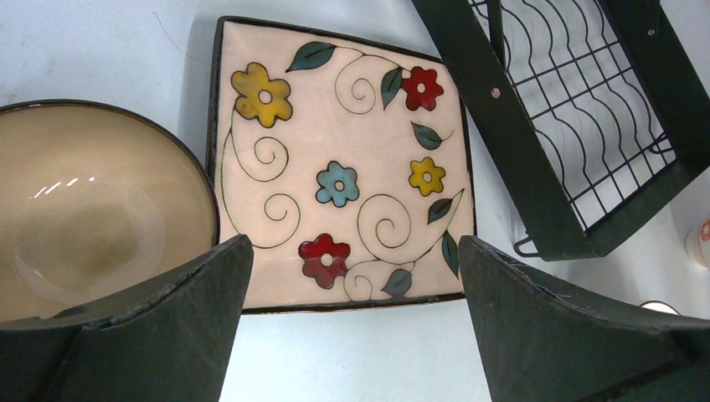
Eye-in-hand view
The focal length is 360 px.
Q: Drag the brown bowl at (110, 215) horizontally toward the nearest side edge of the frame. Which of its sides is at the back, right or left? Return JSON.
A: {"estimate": "right"}
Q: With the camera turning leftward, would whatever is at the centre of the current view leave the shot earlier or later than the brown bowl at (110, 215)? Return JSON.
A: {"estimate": "earlier"}
